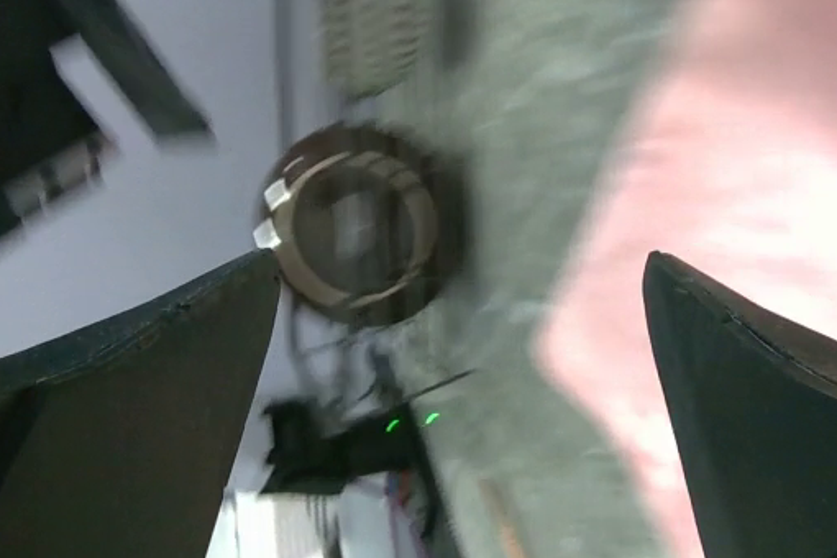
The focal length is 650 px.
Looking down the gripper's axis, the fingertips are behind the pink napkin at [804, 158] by 68 millimetres.
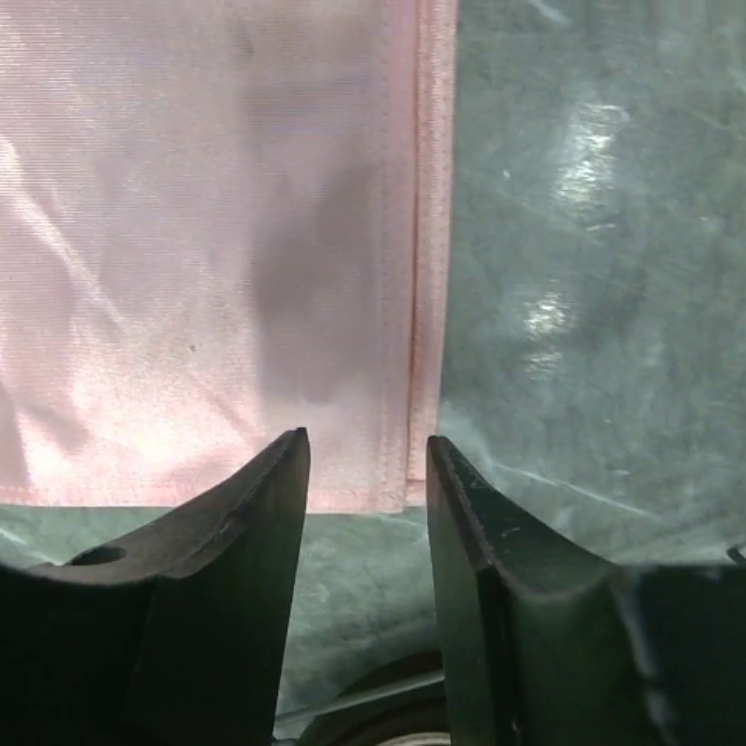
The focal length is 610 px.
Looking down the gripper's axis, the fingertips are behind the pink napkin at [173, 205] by 37 millimetres.
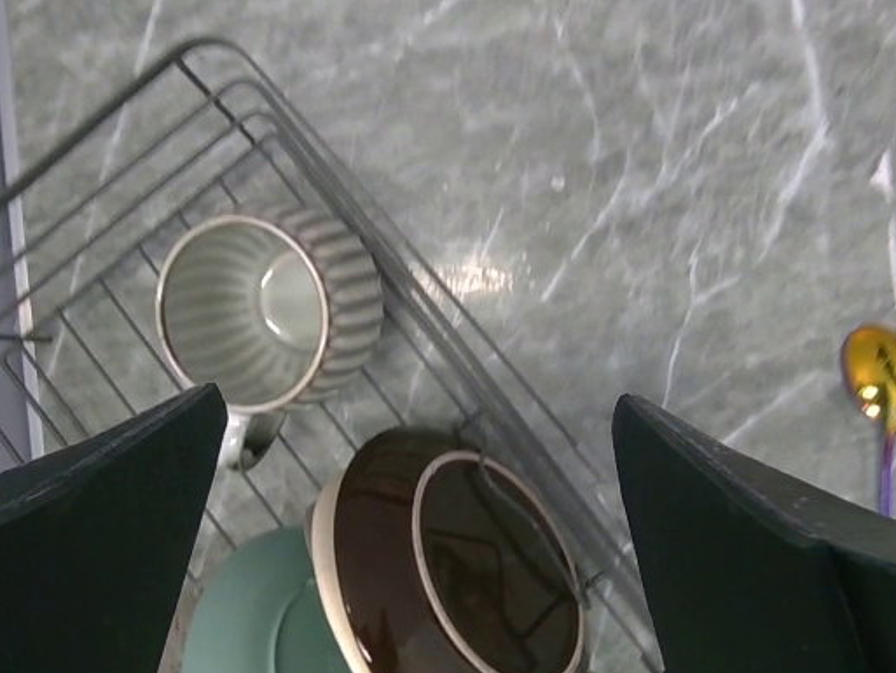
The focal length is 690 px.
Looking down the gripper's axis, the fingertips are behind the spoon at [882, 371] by 134 millimetres.
